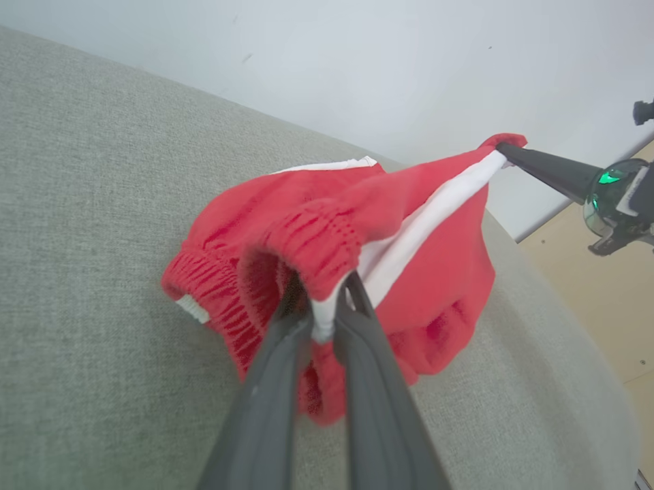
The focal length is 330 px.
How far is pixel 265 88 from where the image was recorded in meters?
0.503

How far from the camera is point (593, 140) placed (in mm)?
966

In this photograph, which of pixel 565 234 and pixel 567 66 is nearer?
pixel 567 66

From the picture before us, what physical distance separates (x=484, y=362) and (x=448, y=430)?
0.327ft

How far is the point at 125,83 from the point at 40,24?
215 mm

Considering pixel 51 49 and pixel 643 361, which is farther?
pixel 643 361

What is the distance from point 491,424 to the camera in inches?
9.51

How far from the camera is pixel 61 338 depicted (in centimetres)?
11.5

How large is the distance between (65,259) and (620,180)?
363 millimetres

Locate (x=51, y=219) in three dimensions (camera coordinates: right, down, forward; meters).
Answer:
(-0.122, -0.011, 0.140)

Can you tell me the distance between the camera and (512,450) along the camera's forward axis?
0.240 metres

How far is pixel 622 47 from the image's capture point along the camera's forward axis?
0.726m

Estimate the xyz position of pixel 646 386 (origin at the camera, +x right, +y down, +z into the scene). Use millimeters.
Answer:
(1038, 457, 1027)

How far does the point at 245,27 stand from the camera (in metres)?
0.433

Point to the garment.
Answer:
(385,231)

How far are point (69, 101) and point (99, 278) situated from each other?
134mm

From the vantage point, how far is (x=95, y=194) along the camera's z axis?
162 millimetres

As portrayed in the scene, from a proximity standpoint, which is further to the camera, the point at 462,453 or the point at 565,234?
the point at 565,234
